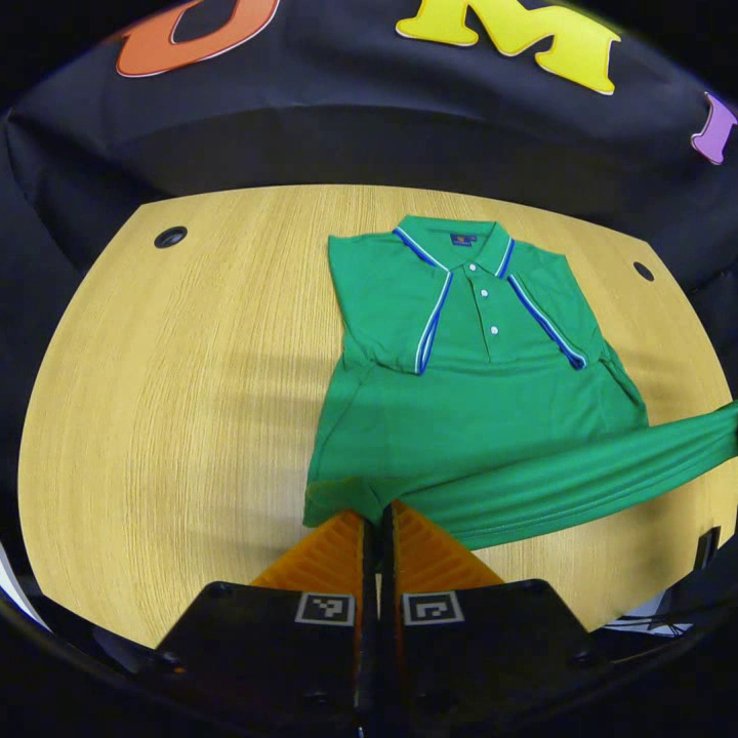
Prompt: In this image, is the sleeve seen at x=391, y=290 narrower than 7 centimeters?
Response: no

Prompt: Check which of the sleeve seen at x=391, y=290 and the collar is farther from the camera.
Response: the collar

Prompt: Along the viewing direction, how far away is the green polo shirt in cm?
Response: 29.0 centimeters

